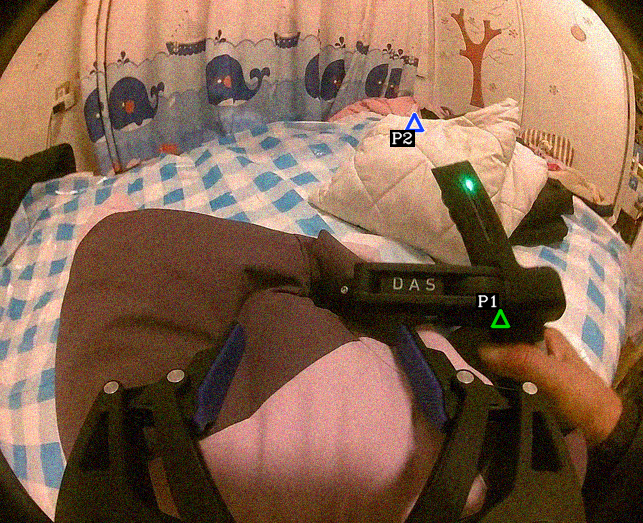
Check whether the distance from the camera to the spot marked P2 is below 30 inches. Yes.
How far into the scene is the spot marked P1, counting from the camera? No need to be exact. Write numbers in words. Four inches.
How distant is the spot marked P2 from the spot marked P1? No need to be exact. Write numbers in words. Fifteen inches.
